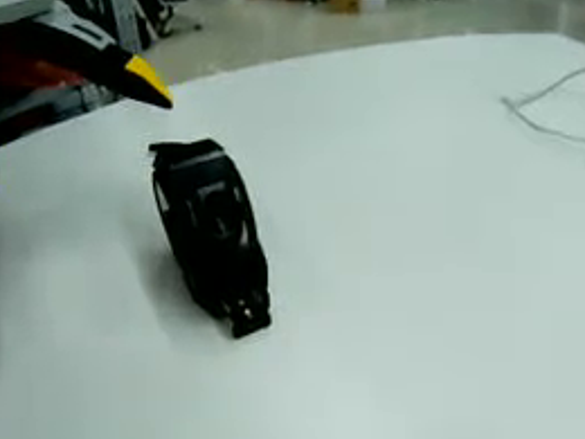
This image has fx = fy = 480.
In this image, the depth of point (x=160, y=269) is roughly 30.9cm.
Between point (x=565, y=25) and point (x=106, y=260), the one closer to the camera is point (x=106, y=260).
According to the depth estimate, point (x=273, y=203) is 36.6cm from the camera.
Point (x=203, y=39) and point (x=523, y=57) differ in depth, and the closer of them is point (x=523, y=57).
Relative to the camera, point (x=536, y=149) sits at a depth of 44.0cm.
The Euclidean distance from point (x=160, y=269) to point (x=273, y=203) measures 10.3cm.
